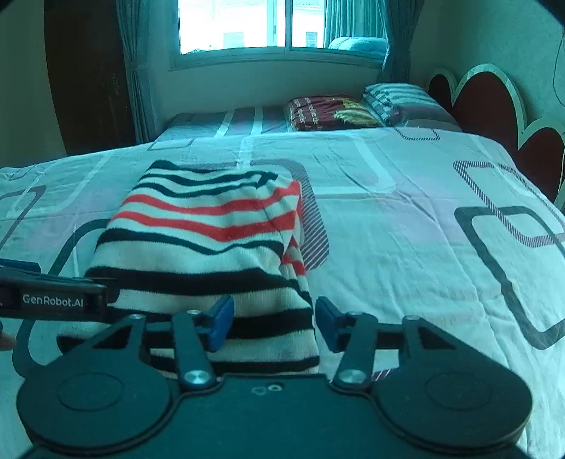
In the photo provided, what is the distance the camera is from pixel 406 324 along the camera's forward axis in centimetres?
8.4

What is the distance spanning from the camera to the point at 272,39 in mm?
1574

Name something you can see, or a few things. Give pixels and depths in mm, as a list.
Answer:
- patterned bedsheet (406,219): 322 mm

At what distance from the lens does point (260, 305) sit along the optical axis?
0.181m

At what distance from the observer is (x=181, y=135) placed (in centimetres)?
139.2

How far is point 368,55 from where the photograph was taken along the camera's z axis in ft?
5.122

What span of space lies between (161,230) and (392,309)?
0.733ft

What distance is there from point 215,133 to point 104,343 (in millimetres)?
1491

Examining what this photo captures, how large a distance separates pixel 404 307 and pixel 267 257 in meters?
0.140

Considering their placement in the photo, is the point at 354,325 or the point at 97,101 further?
the point at 97,101

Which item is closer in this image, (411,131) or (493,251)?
(493,251)

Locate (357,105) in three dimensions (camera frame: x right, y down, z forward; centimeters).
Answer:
(48.7, -82.3, 139.8)

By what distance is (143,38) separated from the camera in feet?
4.105

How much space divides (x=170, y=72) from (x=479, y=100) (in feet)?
6.896

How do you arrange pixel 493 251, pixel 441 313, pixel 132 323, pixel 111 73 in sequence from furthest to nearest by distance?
pixel 111 73 → pixel 493 251 → pixel 441 313 → pixel 132 323

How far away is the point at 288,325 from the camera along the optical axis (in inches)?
7.03

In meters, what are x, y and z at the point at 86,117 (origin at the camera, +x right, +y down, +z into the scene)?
(-1.630, -1.058, 1.624)

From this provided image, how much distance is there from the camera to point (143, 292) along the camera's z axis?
180mm
